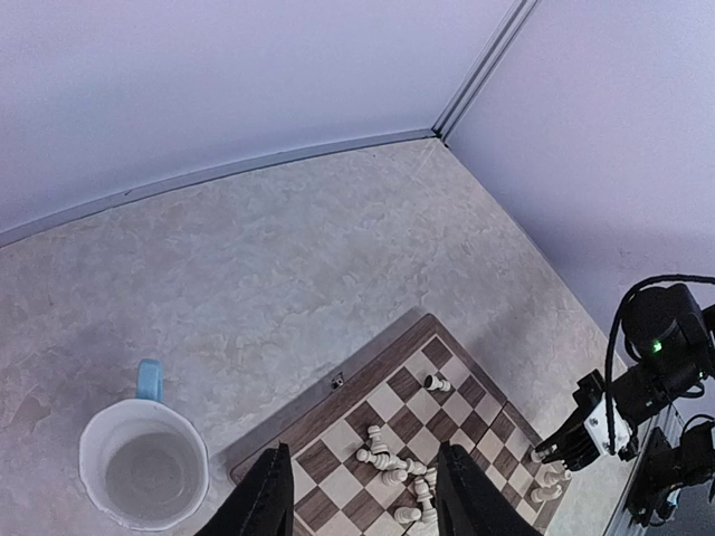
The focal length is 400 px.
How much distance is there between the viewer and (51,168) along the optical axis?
33.1cm

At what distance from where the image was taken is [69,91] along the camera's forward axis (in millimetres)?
282

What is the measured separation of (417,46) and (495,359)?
1.588ft

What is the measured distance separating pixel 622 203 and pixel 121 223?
0.780 m

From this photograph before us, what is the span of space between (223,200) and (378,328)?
0.244 meters

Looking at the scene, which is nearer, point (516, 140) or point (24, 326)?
point (24, 326)

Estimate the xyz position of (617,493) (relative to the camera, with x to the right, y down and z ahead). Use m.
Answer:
(0.388, 0.337, 0.436)

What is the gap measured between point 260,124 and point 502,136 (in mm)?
490

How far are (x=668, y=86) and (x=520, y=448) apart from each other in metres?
0.608

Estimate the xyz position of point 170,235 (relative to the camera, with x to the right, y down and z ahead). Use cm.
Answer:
(-21.2, -3.8, 41.0)

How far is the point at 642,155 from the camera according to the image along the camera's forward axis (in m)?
0.543

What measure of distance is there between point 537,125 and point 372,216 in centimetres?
40.0

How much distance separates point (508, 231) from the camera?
0.679 meters

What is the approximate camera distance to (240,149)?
1.724ft

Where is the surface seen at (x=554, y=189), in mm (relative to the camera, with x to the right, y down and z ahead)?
(382, -155, 696)

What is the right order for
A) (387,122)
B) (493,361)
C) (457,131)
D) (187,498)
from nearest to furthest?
1. (187,498)
2. (493,361)
3. (387,122)
4. (457,131)

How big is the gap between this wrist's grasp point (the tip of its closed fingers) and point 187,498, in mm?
192

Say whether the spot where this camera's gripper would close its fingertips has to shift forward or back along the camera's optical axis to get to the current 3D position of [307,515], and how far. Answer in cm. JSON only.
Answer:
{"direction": "forward", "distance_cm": 18.8}

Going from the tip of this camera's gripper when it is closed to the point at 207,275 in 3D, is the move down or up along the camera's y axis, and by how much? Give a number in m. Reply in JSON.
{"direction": "up", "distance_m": 0.044}

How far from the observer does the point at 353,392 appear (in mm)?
365

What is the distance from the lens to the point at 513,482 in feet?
1.203

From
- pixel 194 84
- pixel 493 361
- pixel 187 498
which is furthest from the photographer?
pixel 493 361

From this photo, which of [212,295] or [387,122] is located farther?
[387,122]

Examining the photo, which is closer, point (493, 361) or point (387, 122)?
point (493, 361)

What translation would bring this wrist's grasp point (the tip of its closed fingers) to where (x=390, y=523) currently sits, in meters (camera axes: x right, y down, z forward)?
(0.027, 0.176, 0.207)

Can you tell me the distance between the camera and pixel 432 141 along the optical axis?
757 mm

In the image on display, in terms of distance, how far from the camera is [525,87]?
0.661 metres
